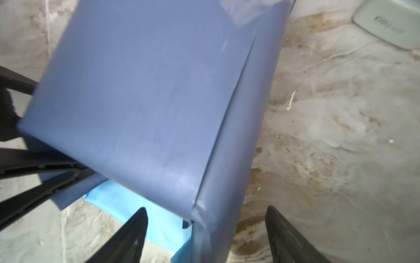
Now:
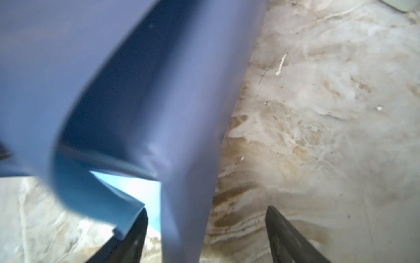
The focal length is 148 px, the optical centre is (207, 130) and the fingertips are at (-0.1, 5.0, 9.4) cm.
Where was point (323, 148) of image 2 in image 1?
[337, 179]
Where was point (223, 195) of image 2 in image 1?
[242, 223]
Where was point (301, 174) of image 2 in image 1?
[317, 204]
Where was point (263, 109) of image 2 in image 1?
[276, 142]
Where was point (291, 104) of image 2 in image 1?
[303, 137]
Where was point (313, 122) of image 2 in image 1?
[325, 154]
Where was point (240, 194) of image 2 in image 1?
[258, 223]
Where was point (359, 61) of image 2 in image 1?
[367, 96]
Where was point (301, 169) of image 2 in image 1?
[317, 200]
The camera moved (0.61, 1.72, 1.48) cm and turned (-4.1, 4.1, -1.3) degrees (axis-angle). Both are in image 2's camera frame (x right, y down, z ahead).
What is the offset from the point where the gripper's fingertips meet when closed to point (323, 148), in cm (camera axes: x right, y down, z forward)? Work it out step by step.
Match in image 1: (337, 179)
Lens distortion: small
Corrected for the turn = (337, 179) rotated by (4.1, -4.1, 1.3) degrees = (316, 168)
Parallax in y = 168 − 148 = 20 px
Pixels from centre = 168 − 130 = 38 px
Depth = (focal length × move down − pixels from centre × move ahead) ÷ parallax = (148 × 1.72 − 38 × 1.48) ÷ 20 = (254.56 − 56.24) ÷ 20 = 198.32 ÷ 20 = 9.9 cm
Right of the camera = (x − centre x) × depth ÷ focal length = (323 − 207) × 9.9 ÷ 148 = 7.8 cm
Down from the camera = (y − centre y) × depth ÷ focal length = (148 − 130) × 9.9 ÷ 148 = 1.2 cm
Offset = (right, down, depth) − fingertips = (7.8, 1.2, 9.9) − (-0.1, 5.0, 9.4) = (7.9, -3.8, 0.5) cm
Is that point where the fingertips would close? no
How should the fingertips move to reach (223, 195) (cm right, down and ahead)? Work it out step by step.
Match in image 1: (242, 223)
Lens distortion: small
Corrected for the turn = (242, 223) rotated by (4.1, -4.1, 1.3) degrees = (228, 208)
Parallax in y = 208 − 195 = 13 px
Pixels from centre = 208 − 130 = 78 px
Depth = (focal length × move down − pixels from centre × move ahead) ÷ parallax = (148 × 1.72 − 78 × 1.48) ÷ 13 = (254.56 − 115.44) ÷ 13 = 139.12 ÷ 13 = 10.7 cm
Right of the camera ≈ 1.2 cm
Down from the camera ≈ 4.5 cm
Offset = (right, down, depth) − fingertips = (1.2, 4.5, 10.7) − (-0.1, 5.0, 9.4) = (1.3, -0.5, 1.3) cm
Is that point where the fingertips would close? maybe
